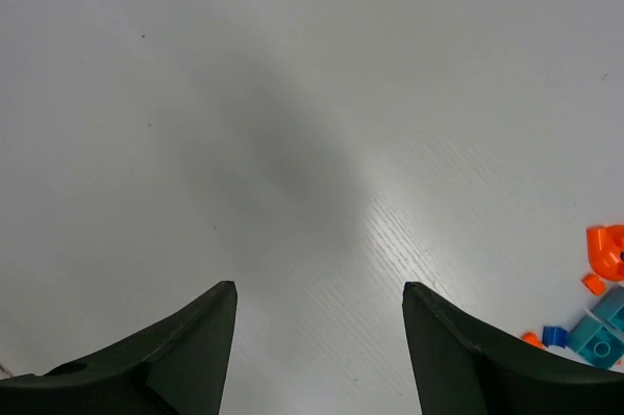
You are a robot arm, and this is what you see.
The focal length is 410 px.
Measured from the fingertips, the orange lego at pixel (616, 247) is 29.8 cm away.
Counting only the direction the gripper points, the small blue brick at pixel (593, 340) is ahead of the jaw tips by 6.5 cm.
